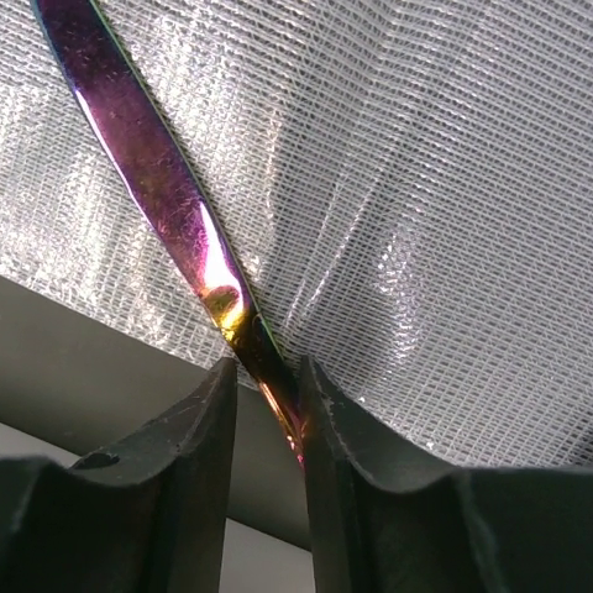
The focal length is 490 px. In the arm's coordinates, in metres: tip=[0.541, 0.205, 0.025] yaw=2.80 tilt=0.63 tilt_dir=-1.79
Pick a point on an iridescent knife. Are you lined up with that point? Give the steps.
Iridescent knife: pixel (101, 77)
Where the gripper would land if it went straight down: (267, 366)
Offset right in the image ≈ -0.044 m
Offset up in the image ≈ 0.082 m
Image right, in the arm's axes = (cos(yaw), sin(yaw)) = (cos(2.80), sin(2.80)) = (-0.942, 0.335)
Image up, in the arm's axes = (-sin(yaw), cos(yaw)) = (-0.335, -0.942)
Move = offset right × image right + offset up × image up = -0.044 × (-0.942, 0.335) + 0.082 × (-0.335, -0.942) = (0.014, -0.092) m
Target = tip + move = (0.541, 0.205) + (0.014, -0.092) = (0.555, 0.113) m
Length of the move = √(0.014² + (-0.092)²) = 0.093 m
Lined up (within 0.02 m)? 0.093 ≥ 0.02, so no
